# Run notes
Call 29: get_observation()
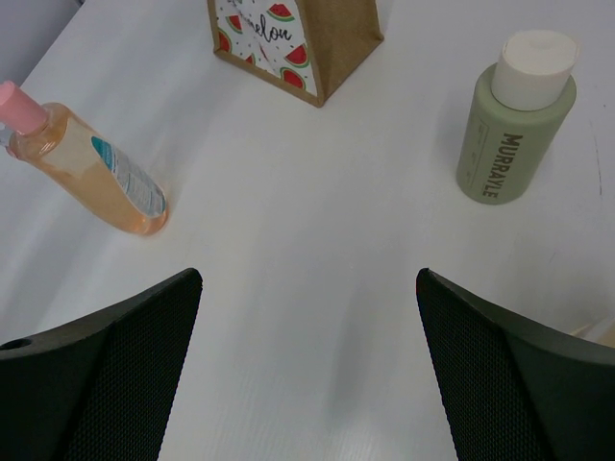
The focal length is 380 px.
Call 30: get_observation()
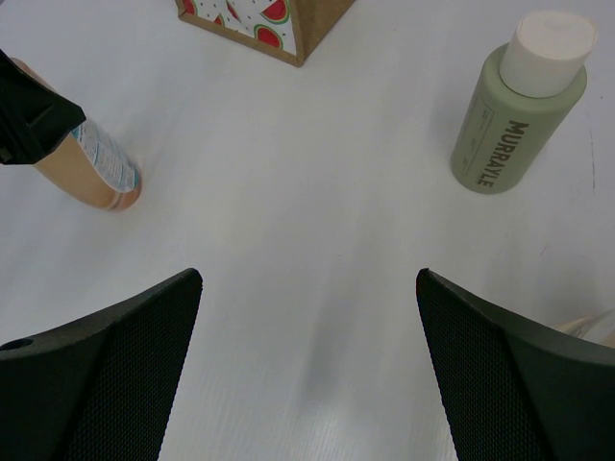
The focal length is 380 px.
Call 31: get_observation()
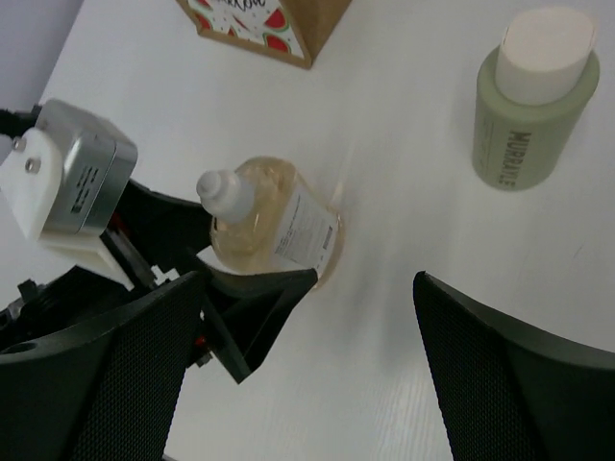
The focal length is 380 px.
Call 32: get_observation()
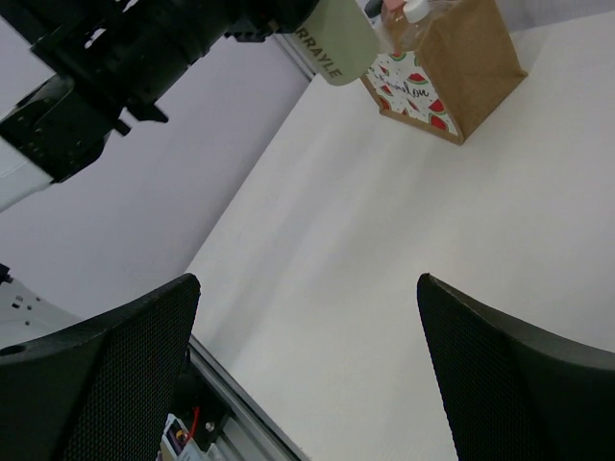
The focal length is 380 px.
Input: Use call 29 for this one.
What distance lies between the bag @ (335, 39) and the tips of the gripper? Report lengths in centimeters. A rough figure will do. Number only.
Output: 37
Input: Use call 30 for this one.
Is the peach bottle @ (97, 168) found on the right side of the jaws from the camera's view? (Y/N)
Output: N
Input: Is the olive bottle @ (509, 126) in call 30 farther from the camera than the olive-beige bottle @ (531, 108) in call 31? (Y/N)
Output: Y
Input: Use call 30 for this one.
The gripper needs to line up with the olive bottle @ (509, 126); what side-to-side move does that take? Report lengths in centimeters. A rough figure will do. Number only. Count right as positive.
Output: +15
